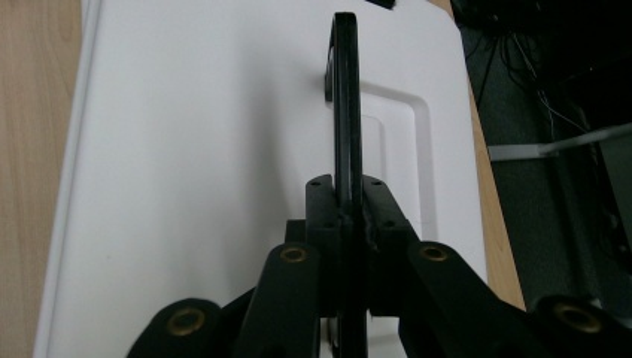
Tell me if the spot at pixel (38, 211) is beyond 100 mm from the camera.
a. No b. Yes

b

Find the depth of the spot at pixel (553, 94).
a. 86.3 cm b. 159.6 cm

b

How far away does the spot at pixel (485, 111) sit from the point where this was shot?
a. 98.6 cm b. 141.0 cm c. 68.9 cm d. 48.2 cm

b

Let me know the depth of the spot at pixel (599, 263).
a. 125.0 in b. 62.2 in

b

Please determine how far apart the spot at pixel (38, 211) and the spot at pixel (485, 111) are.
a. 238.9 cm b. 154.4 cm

b

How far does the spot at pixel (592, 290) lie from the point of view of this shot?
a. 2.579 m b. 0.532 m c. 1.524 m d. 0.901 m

c

